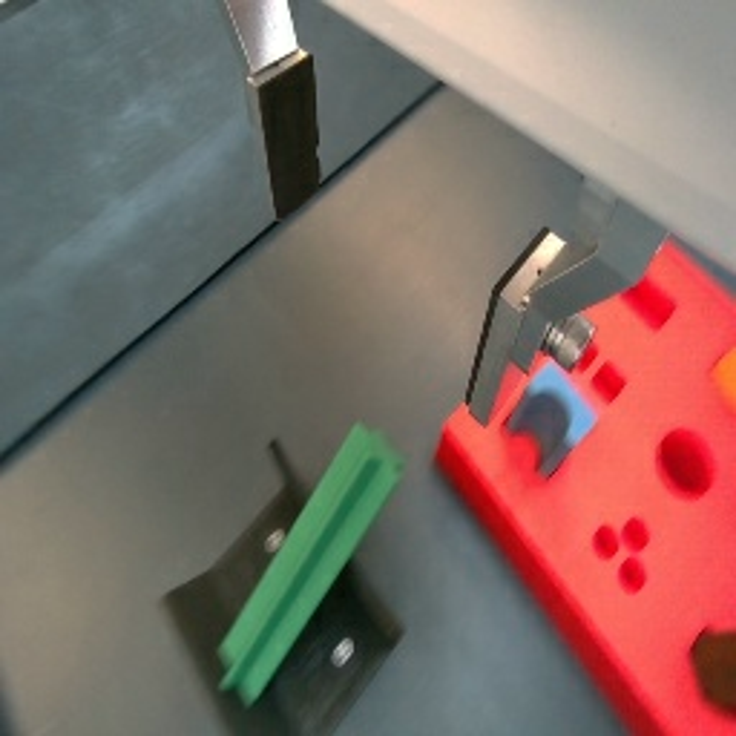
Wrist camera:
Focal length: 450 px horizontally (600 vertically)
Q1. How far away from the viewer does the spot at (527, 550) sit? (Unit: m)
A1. around 0.297 metres

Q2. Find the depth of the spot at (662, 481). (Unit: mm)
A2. around 301 millimetres

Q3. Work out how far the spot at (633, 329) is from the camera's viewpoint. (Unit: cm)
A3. around 34.2 centimetres

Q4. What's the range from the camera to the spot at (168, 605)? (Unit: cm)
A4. around 29.1 centimetres

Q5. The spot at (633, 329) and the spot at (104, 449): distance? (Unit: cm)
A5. around 42.8 centimetres

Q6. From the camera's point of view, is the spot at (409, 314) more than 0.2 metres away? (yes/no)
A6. yes

